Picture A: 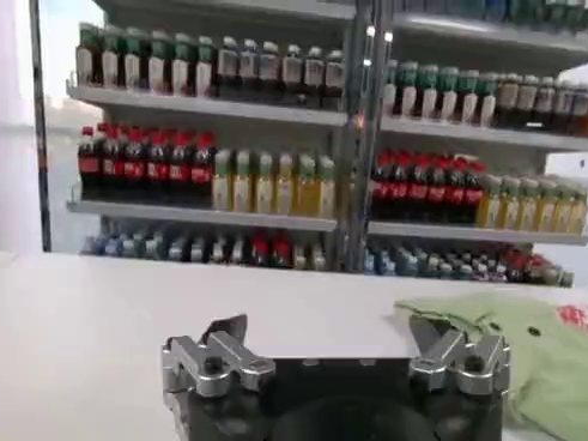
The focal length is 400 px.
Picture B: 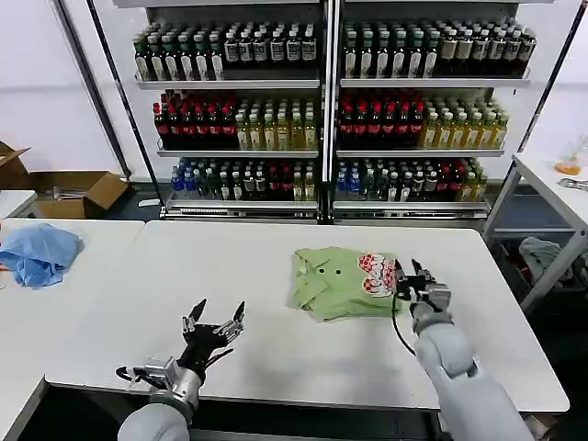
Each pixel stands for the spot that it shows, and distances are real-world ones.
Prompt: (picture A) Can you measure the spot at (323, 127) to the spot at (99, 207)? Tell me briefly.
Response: About 0.88 m, straight-line.

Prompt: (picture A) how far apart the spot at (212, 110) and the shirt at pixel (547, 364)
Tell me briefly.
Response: Approximately 1.16 m.

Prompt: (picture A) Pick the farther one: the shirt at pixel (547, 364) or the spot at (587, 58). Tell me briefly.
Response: I'd go with the spot at (587, 58).

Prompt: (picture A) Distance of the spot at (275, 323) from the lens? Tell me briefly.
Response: I'd say 0.49 m.

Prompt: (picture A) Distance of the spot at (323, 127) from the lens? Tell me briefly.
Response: It's roughly 1.61 m from the lens.

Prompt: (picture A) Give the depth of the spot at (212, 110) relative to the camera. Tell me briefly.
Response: About 1.30 m from the camera.

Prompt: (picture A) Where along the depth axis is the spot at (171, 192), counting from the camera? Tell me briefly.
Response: 1.36 m.

